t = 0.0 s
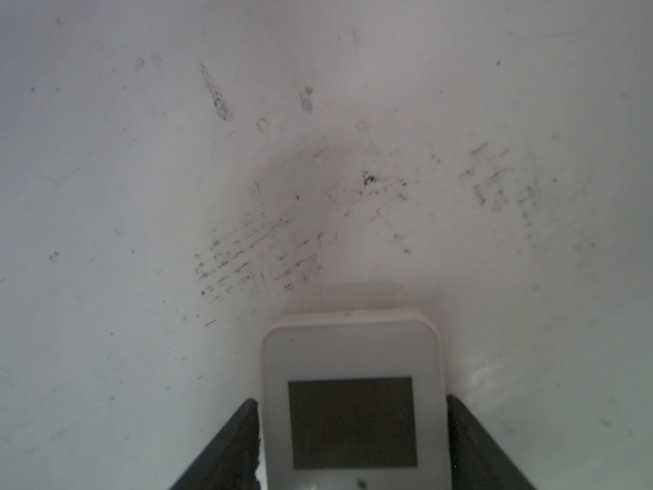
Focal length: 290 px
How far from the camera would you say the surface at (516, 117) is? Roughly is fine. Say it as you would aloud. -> nine centimetres
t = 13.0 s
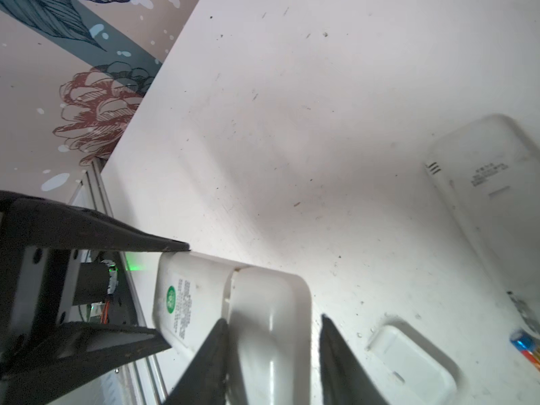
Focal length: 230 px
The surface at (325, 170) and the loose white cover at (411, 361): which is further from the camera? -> the surface at (325, 170)
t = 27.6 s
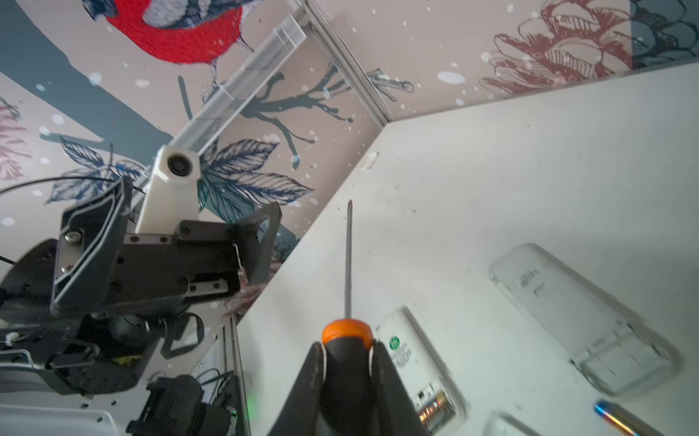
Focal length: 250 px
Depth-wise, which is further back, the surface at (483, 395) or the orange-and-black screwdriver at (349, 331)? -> the surface at (483, 395)
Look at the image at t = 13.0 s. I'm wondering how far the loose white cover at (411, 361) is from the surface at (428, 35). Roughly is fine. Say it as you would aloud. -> twenty-six centimetres
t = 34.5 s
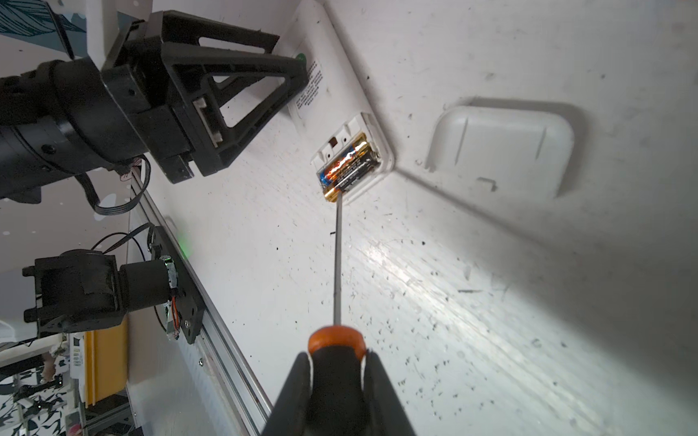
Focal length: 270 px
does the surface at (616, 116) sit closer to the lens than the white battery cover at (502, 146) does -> yep
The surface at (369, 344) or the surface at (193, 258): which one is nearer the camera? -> the surface at (369, 344)
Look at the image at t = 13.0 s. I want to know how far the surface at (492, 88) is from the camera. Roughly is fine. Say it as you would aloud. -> seventeen centimetres
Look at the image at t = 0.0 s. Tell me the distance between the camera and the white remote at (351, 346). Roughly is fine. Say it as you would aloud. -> nine centimetres
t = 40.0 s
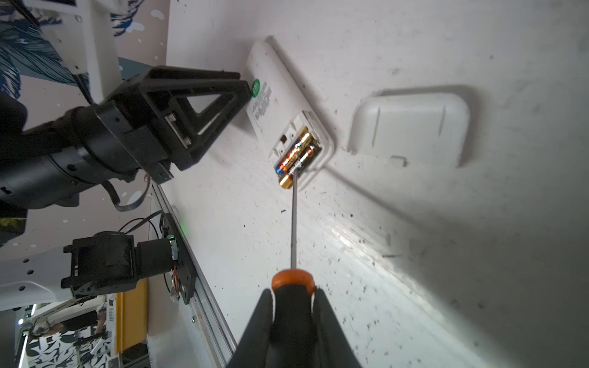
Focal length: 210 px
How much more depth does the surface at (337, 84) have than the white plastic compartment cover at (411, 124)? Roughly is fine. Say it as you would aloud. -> three centimetres
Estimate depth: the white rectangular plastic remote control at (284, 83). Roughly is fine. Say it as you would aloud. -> sixteen centimetres
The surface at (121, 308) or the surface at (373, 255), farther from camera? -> the surface at (121, 308)
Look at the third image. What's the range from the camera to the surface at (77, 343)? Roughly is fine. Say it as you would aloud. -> twenty-three centimetres
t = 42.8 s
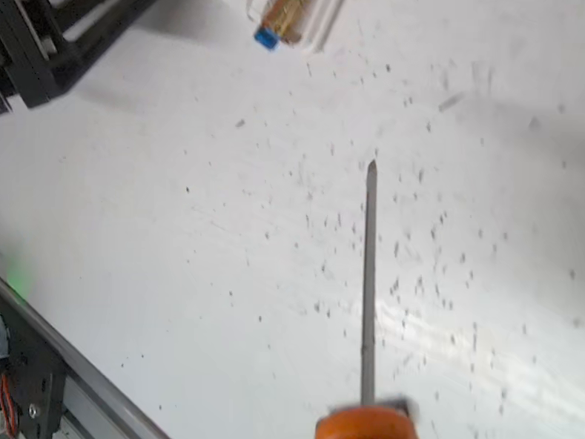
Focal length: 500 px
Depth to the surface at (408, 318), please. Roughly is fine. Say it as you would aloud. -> nineteen centimetres
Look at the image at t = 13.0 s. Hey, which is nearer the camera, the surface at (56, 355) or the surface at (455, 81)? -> the surface at (56, 355)
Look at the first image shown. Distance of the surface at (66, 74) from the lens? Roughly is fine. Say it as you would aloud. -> twelve centimetres
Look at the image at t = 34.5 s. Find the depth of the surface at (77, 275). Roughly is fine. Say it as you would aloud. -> thirty-one centimetres
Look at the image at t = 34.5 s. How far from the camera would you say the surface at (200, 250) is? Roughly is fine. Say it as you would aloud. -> thirty-six centimetres
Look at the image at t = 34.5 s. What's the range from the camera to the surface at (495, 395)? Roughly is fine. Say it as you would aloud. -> thirteen centimetres
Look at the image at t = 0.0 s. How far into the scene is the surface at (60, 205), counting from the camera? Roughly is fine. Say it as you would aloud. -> twelve centimetres
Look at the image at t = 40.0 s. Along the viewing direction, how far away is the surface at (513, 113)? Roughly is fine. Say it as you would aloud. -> eight centimetres
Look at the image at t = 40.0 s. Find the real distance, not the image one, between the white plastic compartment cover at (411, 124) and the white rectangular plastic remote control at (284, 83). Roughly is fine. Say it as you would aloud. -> nine centimetres
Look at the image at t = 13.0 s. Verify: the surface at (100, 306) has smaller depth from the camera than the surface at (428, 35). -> nope
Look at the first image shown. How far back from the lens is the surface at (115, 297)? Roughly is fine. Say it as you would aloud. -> eleven centimetres
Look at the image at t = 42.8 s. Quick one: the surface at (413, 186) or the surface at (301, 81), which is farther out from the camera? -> the surface at (301, 81)
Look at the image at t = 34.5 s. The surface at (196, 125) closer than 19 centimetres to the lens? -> yep
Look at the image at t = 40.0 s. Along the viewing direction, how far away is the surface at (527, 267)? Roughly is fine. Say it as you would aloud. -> eight centimetres
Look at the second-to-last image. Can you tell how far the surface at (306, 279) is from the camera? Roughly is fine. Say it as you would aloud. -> eight centimetres
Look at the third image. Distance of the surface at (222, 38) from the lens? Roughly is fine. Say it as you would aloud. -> fifty-nine centimetres
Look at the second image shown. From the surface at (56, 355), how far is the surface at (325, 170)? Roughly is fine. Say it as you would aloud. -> twenty-three centimetres
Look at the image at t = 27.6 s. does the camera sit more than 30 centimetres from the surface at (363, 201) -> yep
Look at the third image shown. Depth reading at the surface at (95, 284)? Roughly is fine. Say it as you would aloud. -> fourteen centimetres
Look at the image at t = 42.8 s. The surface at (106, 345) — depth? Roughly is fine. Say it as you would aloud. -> thirty-five centimetres
